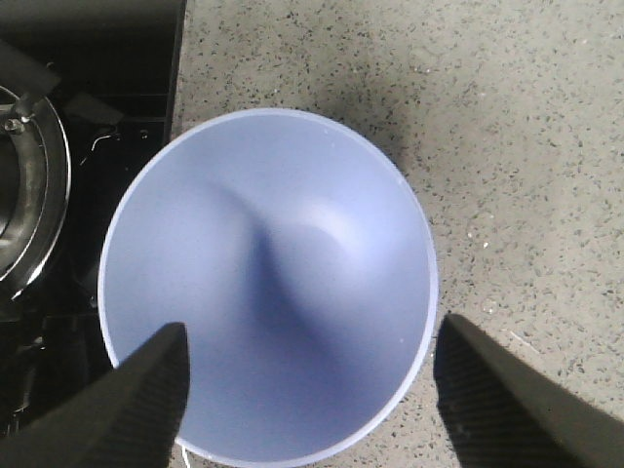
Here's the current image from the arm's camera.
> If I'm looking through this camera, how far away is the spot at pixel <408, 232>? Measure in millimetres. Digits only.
200
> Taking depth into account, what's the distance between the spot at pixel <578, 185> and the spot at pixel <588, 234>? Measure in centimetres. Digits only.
2.5
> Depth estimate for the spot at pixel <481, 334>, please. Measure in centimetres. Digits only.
10.2
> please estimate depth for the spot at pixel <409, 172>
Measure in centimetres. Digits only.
26.7
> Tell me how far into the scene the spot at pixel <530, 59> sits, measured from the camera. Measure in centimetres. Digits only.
26.2
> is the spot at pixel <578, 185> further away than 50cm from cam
No
